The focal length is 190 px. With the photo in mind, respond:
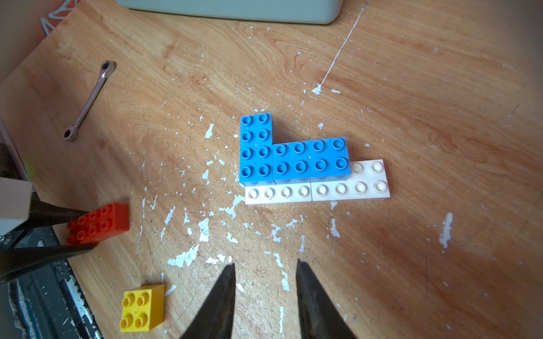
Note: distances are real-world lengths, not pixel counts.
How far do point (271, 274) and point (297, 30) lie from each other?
288 millimetres

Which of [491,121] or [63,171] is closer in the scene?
[491,121]

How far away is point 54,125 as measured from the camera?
0.325 m

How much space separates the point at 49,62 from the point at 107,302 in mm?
465

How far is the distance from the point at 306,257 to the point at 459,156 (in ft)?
0.550

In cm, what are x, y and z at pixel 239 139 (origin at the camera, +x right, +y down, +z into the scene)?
(-3.3, -3.1, 23.6)

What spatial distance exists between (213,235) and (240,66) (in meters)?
0.212

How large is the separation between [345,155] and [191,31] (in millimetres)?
318

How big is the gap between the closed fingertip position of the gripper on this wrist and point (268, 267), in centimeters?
10.0

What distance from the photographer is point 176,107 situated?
0.274 m

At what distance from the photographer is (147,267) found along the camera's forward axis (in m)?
0.214

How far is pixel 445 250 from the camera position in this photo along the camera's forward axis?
16.0 centimetres

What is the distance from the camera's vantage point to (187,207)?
0.736 feet

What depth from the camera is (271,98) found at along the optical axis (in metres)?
0.242

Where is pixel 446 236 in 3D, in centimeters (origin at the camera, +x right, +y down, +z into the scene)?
(15.4, 5.6, 16.2)

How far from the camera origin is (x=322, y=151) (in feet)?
0.536

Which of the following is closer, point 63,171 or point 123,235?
point 123,235

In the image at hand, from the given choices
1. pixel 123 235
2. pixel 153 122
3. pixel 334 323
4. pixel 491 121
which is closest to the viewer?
pixel 334 323

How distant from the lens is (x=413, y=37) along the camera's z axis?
0.223 meters

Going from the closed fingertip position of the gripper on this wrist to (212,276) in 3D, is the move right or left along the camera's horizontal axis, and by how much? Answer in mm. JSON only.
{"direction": "left", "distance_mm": 56}

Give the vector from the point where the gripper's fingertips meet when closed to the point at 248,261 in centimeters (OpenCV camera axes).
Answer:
(-1.9, 3.9, 9.7)

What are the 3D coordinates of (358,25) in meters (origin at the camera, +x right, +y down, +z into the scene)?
(0.119, -0.170, 0.245)

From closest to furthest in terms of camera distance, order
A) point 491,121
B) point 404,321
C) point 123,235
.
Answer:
point 404,321
point 491,121
point 123,235

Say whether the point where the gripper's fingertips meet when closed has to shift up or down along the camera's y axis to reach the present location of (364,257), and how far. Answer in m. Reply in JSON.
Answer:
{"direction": "down", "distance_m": 0.026}

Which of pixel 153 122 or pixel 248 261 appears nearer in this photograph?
pixel 248 261

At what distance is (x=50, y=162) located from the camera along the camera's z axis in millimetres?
301

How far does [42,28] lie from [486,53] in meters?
0.771
